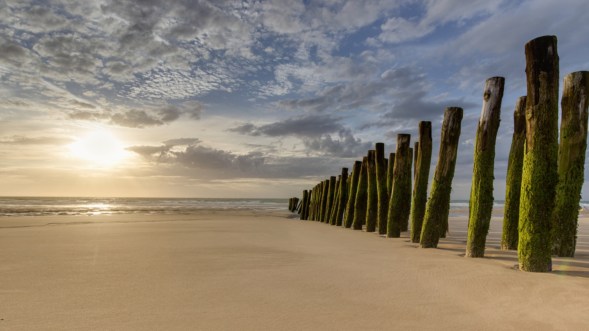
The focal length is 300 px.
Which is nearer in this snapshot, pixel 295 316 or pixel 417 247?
pixel 295 316

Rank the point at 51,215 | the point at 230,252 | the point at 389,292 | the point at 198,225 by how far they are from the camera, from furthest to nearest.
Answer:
the point at 51,215 > the point at 198,225 > the point at 230,252 > the point at 389,292

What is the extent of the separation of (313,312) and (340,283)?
31.4 inches

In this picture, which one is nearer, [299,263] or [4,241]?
[299,263]

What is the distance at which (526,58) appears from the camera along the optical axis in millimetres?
3674

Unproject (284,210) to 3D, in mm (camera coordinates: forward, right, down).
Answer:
(33014, -1108, 4888)

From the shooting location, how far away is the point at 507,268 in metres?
3.70

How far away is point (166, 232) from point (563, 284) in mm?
7519

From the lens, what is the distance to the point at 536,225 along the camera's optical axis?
11.3 ft

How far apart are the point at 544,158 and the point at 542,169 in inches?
5.0

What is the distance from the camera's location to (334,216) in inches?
485

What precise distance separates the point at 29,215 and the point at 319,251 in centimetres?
1831

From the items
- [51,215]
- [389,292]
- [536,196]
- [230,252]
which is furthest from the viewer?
[51,215]

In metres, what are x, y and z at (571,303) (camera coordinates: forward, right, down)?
(2.53, 2.33, 1.16)

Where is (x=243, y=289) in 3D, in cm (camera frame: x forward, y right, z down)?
(288, -49, 118)

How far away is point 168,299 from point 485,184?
14.4ft

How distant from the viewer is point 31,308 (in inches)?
93.6

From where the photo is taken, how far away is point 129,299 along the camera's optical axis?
2592mm

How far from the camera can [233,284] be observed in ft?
9.96

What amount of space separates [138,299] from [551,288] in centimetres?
380

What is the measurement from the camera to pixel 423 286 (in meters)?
3.03

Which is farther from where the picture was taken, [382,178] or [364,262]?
[382,178]

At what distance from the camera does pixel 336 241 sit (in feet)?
20.9
